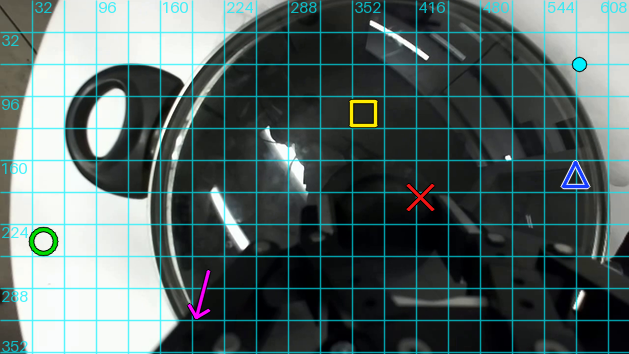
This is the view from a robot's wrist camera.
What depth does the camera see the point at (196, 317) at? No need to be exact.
9 cm
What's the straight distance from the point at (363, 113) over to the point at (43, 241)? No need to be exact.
32 cm
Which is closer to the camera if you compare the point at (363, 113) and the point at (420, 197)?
The point at (420, 197)
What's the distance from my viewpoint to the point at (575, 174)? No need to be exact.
20 cm
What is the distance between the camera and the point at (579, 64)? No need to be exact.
29 cm
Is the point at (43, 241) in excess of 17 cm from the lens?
Yes
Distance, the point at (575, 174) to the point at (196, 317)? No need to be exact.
21 cm
